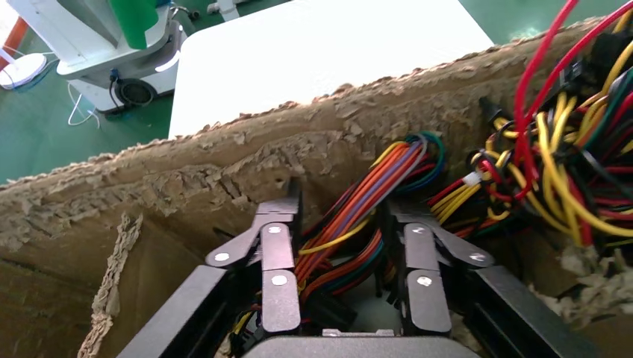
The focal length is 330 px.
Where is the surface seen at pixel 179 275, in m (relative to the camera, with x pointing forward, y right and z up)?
(0.195, -0.084, -0.056)

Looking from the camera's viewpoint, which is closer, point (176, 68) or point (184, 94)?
point (184, 94)

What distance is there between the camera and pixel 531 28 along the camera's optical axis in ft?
4.645

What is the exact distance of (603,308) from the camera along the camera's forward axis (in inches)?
4.13

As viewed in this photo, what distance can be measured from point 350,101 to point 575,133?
82 mm

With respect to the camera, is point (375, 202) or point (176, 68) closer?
point (375, 202)

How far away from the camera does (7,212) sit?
0.165m

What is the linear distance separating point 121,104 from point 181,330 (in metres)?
2.099

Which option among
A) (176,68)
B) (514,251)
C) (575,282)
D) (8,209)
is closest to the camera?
(575,282)

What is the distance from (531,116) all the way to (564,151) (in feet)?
0.069

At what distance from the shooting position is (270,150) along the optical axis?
6.07 inches

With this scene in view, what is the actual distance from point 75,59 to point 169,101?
1.501ft

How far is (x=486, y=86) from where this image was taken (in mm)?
142

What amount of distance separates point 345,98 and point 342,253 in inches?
3.19

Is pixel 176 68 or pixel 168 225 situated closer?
pixel 168 225

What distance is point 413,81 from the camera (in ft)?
0.463

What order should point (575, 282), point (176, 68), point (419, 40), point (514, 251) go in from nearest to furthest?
point (575, 282), point (514, 251), point (419, 40), point (176, 68)

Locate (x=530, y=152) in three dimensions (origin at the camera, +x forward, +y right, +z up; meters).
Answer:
(0.111, 0.073, 0.010)

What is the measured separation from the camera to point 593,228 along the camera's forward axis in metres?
0.097

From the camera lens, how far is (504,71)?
13.9 cm

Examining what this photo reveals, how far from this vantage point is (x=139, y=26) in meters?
1.098

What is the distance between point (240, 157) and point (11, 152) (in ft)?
8.208

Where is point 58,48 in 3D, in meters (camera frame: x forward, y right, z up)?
(1.551, -1.251, 0.648)
